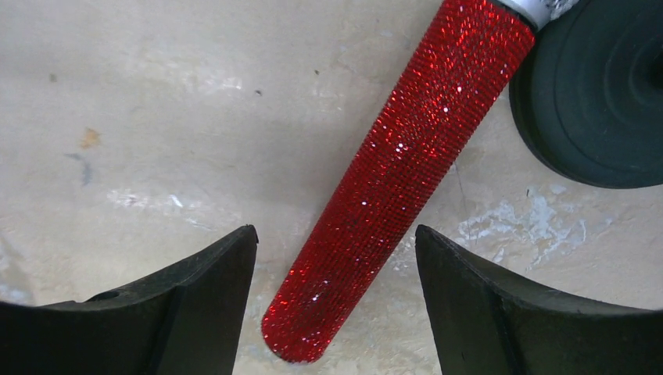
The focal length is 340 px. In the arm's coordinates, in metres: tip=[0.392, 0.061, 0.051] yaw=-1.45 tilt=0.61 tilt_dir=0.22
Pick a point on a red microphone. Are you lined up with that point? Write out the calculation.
Red microphone: pixel (477, 43)
Where the gripper would land if it went straight down: (334, 249)
Offset right in the image ≈ 0.052 m
Offset up in the image ≈ 0.083 m
Image right, in the arm's axes = (cos(yaw), sin(yaw)) = (cos(-1.45), sin(-1.45)) = (0.121, -0.993)
Image up, in the arm's axes = (-sin(yaw), cos(yaw)) = (0.993, 0.121)
Move = offset right × image right + offset up × image up = 0.052 × (0.121, -0.993) + 0.083 × (0.993, 0.121) = (0.089, -0.042) m
New position = tip + move = (0.392, 0.061) + (0.089, -0.042) = (0.481, 0.019) m
Distance to move = √(0.089² + (-0.042)²) = 0.098 m
Lined up (within 0.02 m)? 0.098 ≥ 0.02, so no
